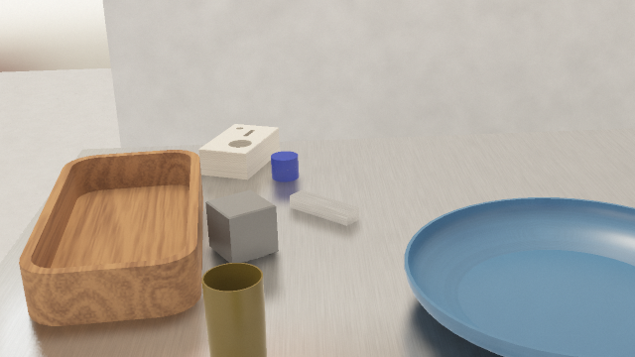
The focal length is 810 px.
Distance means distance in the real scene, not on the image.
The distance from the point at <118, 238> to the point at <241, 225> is 11.7 cm.
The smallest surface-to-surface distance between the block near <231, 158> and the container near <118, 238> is 4.0 cm.
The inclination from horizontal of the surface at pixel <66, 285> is 90 deg.
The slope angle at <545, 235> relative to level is 23 deg.
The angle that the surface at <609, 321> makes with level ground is 0 deg.
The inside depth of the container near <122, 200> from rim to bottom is 3.4 cm.
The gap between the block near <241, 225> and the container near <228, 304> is 11.1 cm.
